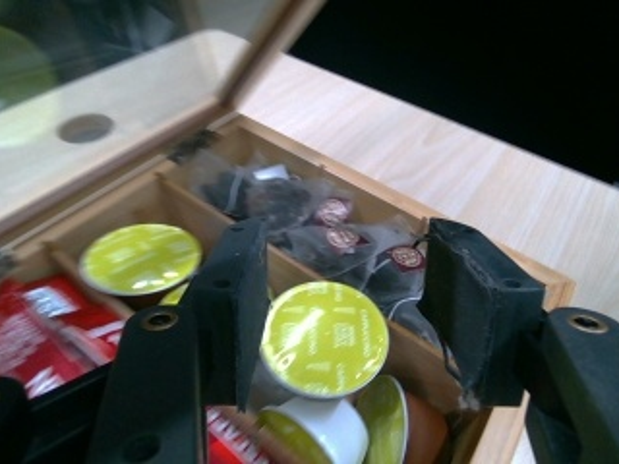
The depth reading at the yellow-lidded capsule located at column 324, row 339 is 173 mm.
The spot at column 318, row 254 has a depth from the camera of 234 mm.
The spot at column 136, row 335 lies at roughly 66 mm from the camera.
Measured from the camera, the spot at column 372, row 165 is 383 mm away.
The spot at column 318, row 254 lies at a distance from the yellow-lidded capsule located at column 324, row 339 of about 69 mm.
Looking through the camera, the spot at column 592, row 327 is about 67 mm away.
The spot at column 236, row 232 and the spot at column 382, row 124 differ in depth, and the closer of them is the spot at column 236, row 232.
